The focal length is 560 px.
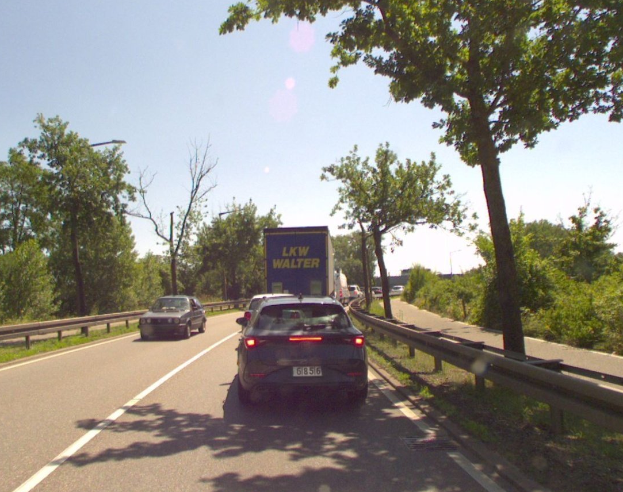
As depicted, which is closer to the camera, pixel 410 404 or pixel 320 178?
pixel 410 404

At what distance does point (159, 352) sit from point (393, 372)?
6643 millimetres

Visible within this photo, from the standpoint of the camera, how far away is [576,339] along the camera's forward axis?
502 inches

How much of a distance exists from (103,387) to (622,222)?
67.1 feet

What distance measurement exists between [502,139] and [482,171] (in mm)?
1374

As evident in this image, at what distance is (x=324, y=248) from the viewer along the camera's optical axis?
2246 centimetres

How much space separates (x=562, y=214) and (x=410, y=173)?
827cm

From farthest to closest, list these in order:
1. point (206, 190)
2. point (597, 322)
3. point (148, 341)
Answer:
point (206, 190)
point (148, 341)
point (597, 322)

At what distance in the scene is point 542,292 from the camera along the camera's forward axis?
16.0 metres

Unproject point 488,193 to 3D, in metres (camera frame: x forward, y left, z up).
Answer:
(8.32, -2.38, 0.70)

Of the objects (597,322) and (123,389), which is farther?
(597,322)

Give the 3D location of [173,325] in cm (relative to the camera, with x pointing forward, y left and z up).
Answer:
(1751, 458, -254)

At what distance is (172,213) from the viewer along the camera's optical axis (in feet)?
104

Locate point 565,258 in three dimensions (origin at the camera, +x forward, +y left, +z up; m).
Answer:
(21.78, -8.94, -0.53)

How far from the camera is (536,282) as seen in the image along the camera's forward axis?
1685 cm

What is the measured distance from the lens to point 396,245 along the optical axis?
30.5 metres

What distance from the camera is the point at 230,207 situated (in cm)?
4450

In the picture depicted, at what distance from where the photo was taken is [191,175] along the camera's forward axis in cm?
3136

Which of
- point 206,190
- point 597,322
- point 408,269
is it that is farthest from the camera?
point 408,269

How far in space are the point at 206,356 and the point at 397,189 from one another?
952 centimetres

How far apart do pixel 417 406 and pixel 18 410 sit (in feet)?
16.8

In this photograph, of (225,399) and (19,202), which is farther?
(19,202)

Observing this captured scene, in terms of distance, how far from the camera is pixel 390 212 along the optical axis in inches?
728
